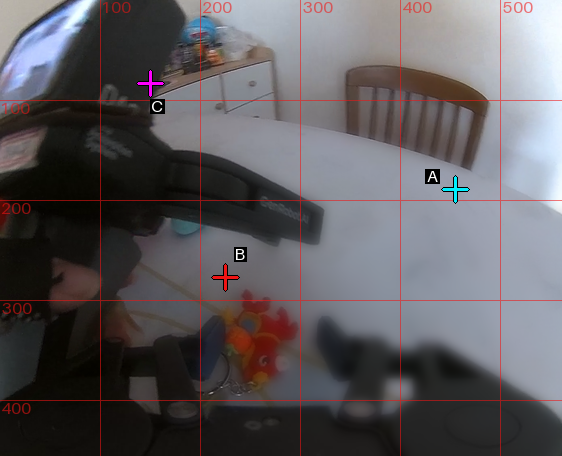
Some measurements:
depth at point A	11.0 inches
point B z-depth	8.1 inches
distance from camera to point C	3.1 inches
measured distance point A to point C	11.9 inches
